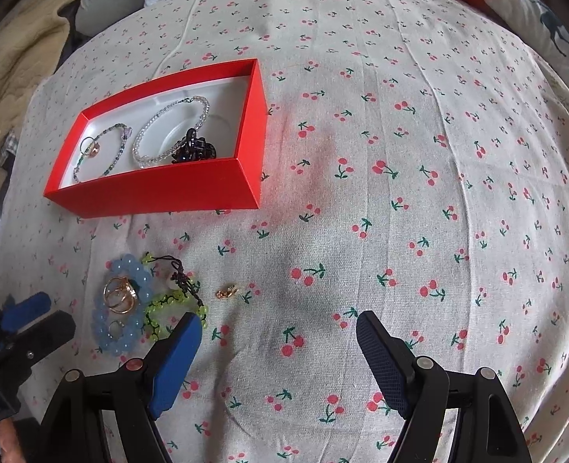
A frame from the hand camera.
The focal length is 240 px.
[request] From the camera, how far is the small gold charm near [228, 291]? Answer in mm. Tell me briefly.
[reply] The small gold charm near [228, 291] sits about 142mm away.
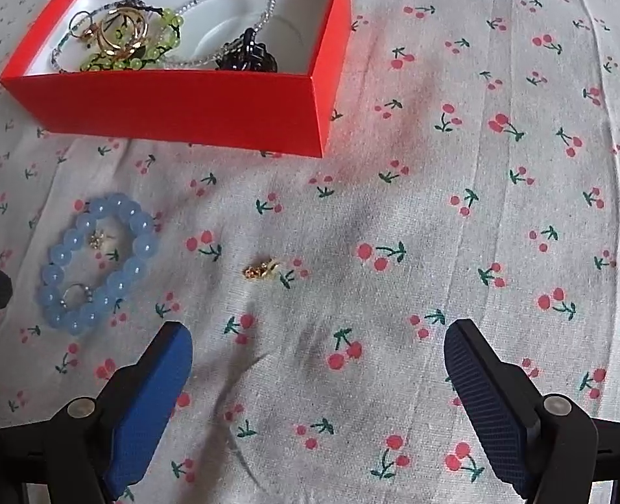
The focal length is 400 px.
[request] From the camera, how far is the small gold earring near [261, 270]? Answer in mm. Tell me briefly.
[reply] The small gold earring near [261, 270] sits about 169mm away.
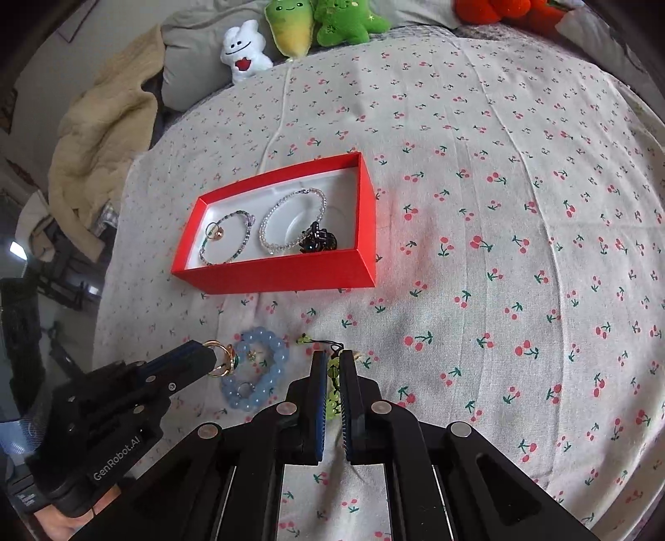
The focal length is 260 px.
[request] From the camera, how far is the spot at pixel [329, 431]? Answer in mm. Tell me briefly.
[reply] The spot at pixel [329, 431] sits about 163mm away.
